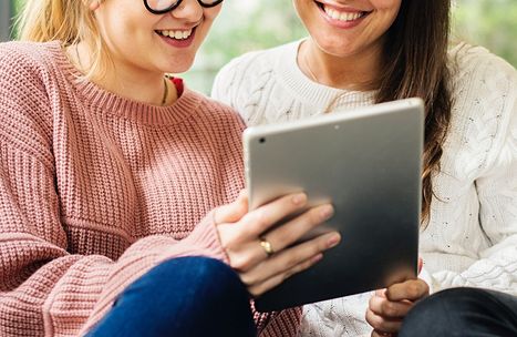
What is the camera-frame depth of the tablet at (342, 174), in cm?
104.9
